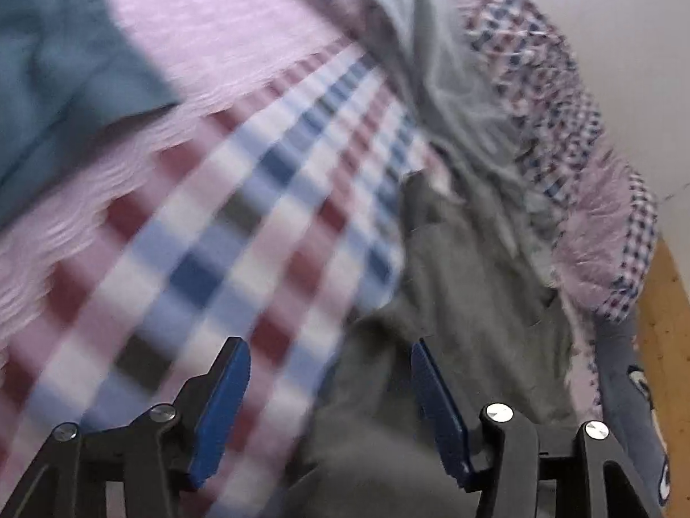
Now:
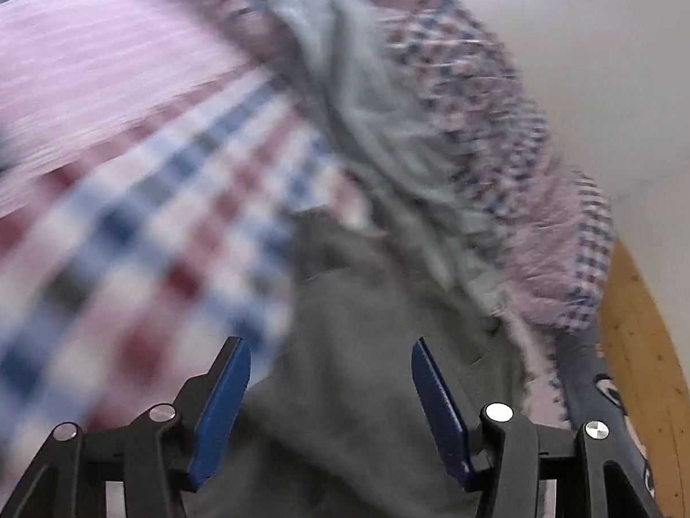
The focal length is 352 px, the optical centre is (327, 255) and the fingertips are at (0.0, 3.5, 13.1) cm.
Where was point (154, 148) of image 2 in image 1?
[288, 105]
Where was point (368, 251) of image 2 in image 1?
[454, 214]
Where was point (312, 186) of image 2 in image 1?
[408, 153]
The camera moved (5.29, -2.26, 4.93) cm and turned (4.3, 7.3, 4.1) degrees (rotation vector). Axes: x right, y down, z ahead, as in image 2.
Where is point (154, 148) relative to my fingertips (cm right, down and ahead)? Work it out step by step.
In image 1: (288, 105)
Lens distortion: too large to triangulate
Estimated depth ≈ 23.5 cm
Right of the camera ≈ -13.1 cm
Down from the camera ≈ -8.1 cm
Offset = (right, down, depth) - fingertips = (-13.1, -8.1, 23.5) - (0.0, 3.5, 13.1) = (-13.1, -11.6, 10.4) cm
Between the fingers? no
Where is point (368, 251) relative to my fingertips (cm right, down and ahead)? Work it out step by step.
In image 1: (454, 214)
Lens distortion: too large to triangulate
Estimated depth ≈ 36.1 cm
Right of the camera = (x - centre x) · depth / focal length = (368 - 327) · 36.1 / 352 = 4.2 cm
Down from the camera = (y - centre y) · depth / focal length = (251 - 255) · 36.1 / 352 = -0.4 cm
Offset = (right, down, depth) - fingertips = (4.2, -0.4, 36.1) - (0.0, 3.5, 13.1) = (4.2, -3.9, 23.0) cm
Between the fingers? no
